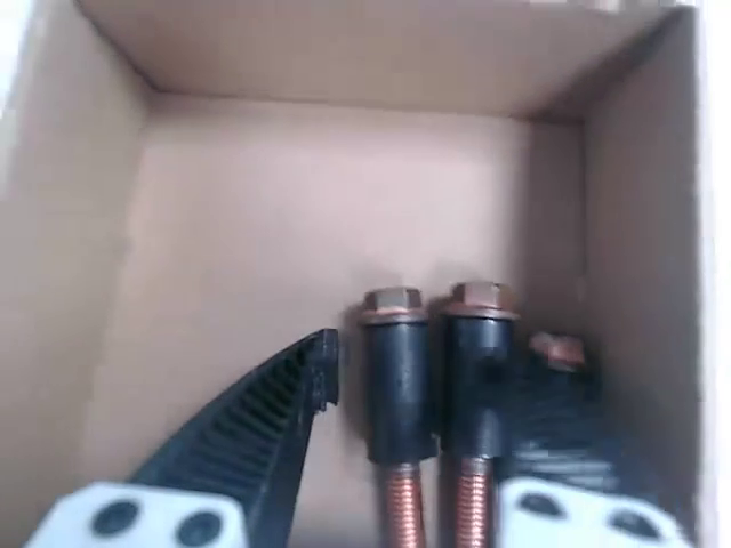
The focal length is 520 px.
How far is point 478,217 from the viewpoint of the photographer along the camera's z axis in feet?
0.513

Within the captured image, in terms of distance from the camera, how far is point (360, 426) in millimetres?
149

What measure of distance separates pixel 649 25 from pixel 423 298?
0.289 ft

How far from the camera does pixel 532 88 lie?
0.147 m

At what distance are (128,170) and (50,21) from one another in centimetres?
4.5

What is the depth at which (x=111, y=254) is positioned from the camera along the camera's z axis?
15.3 centimetres

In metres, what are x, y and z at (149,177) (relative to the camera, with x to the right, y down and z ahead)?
(-0.066, -0.029, 0.163)

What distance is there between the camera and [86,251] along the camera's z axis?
142 mm

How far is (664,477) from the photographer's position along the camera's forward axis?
0.344 ft

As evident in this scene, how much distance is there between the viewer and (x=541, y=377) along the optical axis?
0.362ft

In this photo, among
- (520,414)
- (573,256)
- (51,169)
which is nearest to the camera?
(520,414)

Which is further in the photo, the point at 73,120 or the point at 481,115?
the point at 481,115

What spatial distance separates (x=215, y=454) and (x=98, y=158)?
9.5 cm

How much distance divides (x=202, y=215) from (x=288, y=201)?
27 millimetres

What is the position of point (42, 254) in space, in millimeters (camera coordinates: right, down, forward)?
(-77, -4, 126)

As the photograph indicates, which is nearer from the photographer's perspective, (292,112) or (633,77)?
(633,77)

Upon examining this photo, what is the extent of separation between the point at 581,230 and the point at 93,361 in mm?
148

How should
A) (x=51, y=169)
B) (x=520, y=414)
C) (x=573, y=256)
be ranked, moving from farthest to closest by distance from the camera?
(x=573, y=256)
(x=51, y=169)
(x=520, y=414)

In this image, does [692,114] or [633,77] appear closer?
[692,114]

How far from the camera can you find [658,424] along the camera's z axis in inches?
4.30

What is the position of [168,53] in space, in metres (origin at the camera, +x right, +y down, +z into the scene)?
(-0.054, -0.061, 0.146)

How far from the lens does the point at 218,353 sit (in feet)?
0.507

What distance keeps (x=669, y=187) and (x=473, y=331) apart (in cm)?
5.5
